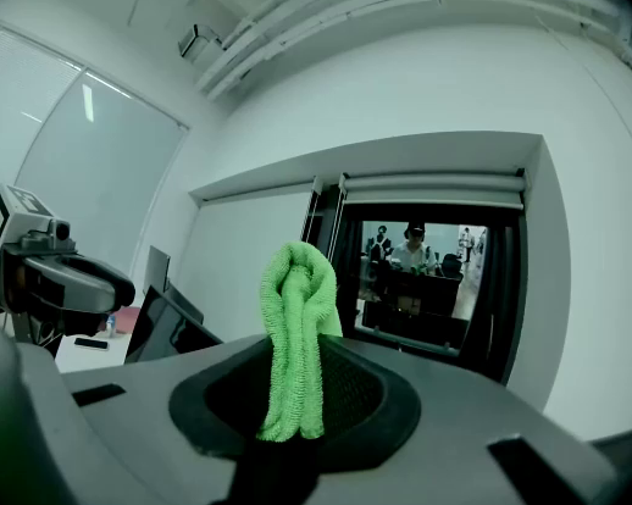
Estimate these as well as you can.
Query: Give me the direct distance from the spot at pixel <136, 298> to the spot at pixel <300, 177>. Use cm.
Result: 161.3 centimetres
Query: So which is further, the spot at pixel <136, 298> or the green cloth located at <299, 305>?
Result: the spot at pixel <136, 298>
Query: Tell me how far it is between the green cloth located at <299, 305> and the spot at pixel <439, 117>. Use cm.
Result: 70.1 centimetres
Query: Tell me whether the spot at pixel <439, 117> is closer to the camera than the spot at pixel <300, 177>.
Result: yes
Query: Determine the distance from the spot at pixel <173, 293> to the spot at pixel <137, 193>. Use cm.
Result: 96.2 centimetres
Query: What is the range offset of the spot at pixel <345, 256> behind the spot at pixel <349, 157> in cm?
Result: 22.6 centimetres
Query: Seen from the camera, which is farther off, the spot at pixel <173, 293> or the spot at pixel <137, 193>?
Result: the spot at pixel <137, 193>
